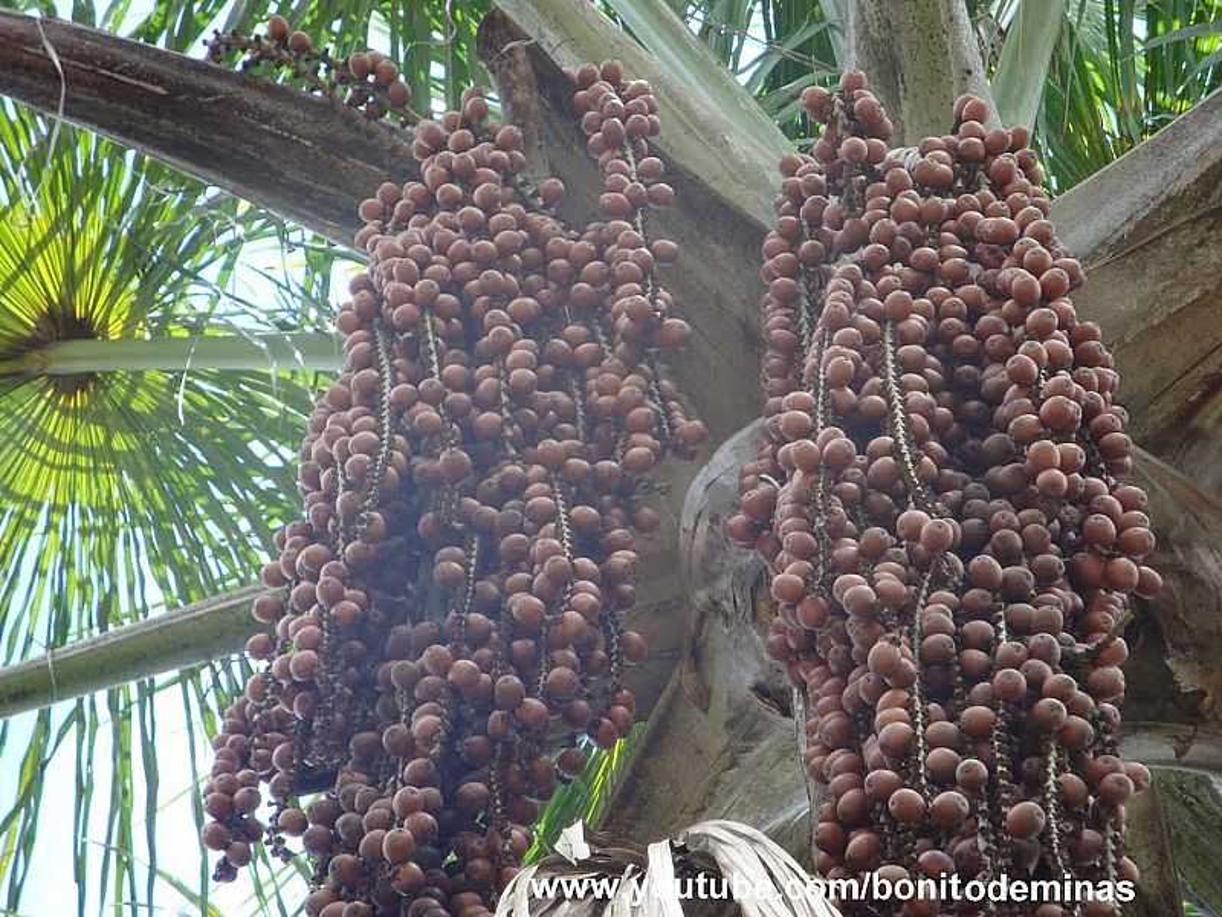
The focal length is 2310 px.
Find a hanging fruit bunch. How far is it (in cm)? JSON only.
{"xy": [318, 69], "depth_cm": 355.9}
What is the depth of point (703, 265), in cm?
342.8
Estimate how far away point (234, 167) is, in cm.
344.3
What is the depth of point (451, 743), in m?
3.015
